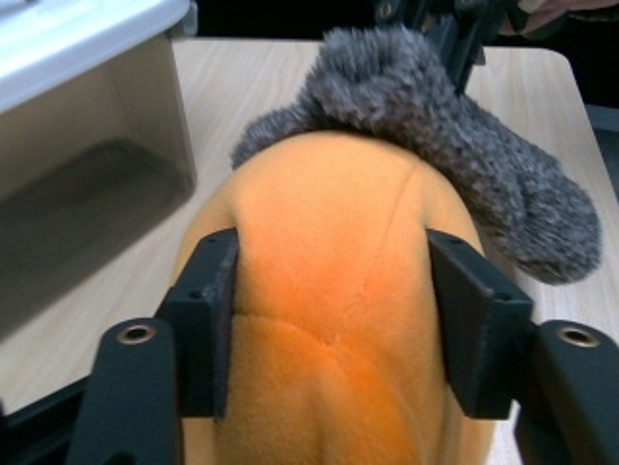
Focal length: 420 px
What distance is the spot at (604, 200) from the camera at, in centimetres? About 27.7 centimetres.
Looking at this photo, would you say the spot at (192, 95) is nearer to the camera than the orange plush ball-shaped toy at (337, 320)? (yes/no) No.
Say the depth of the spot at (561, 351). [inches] About 2.5 inches.
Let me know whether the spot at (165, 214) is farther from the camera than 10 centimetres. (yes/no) Yes.
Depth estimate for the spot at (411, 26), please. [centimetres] About 17.8 centimetres.
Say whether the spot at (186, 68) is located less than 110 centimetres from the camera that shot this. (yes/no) Yes.
